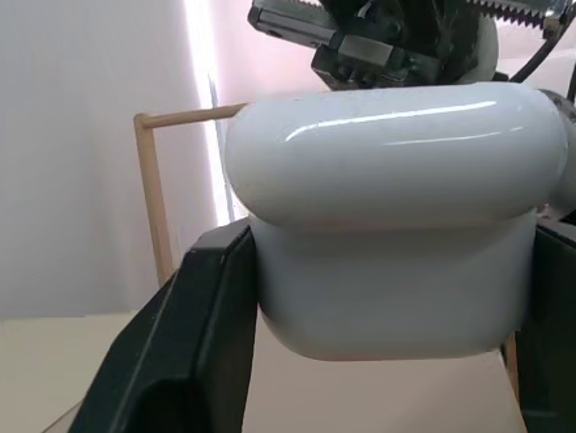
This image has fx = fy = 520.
How far back from the lens is the case at pixel column 392, row 230? Round it. Don't use digits.

eight centimetres

distance from camera to the surface at column 255, row 168? Round it. Don't use digits.

eight centimetres

How much larger is the depth of the surface at column 414, row 77 than that of the surface at column 242, row 264? Round it. Don't use digits.

six centimetres

Work out how far the surface at column 500, row 288 is from the camera's viewpoint. Round it. Don't use digits.

eight centimetres

From where this photo was taken, how far away is the surface at column 284, row 292? Round it. Don't use digits.

nine centimetres

How far is the surface at column 247, row 114 from me, looking through this camera? Round it. Don't use digits.

eight centimetres

Give an estimate of the distance between the surface at column 500, row 288 and the case at pixel column 392, row 230. Round it. Don't use digits.

two centimetres

What's the length of the vector from the surface at column 255, row 168 to the surface at column 421, row 230? Round it. Don't use digits.

three centimetres

